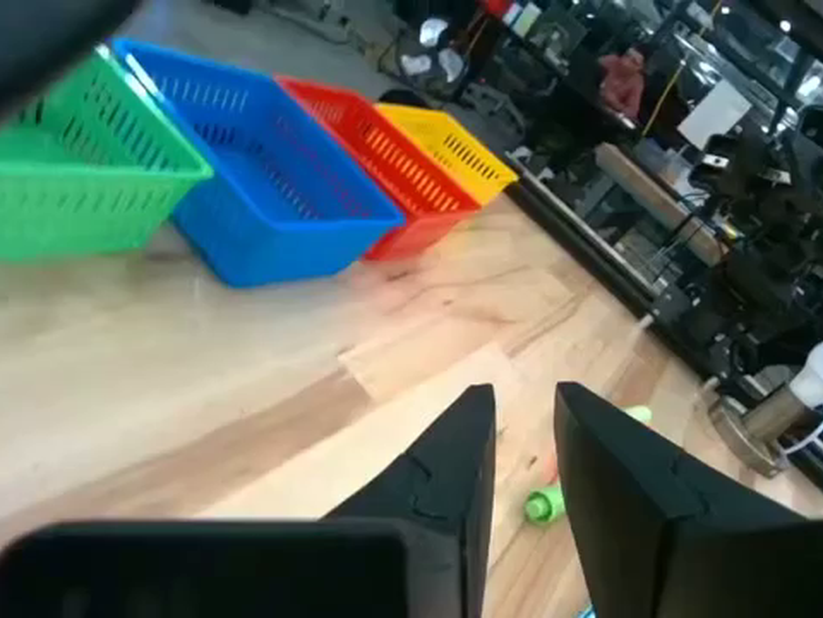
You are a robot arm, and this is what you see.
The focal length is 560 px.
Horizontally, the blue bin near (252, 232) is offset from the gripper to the left.
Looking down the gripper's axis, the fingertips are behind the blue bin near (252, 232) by 16.9 cm.
